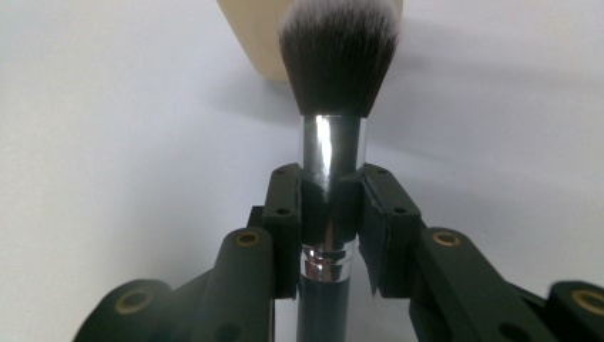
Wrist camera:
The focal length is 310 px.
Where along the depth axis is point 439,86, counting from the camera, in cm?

~17.3 cm

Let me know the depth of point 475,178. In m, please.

~0.147 m

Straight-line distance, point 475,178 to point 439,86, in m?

~0.058 m

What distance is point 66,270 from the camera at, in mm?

~186 mm

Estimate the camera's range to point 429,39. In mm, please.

~189 mm

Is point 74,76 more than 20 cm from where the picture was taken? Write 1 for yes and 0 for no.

1

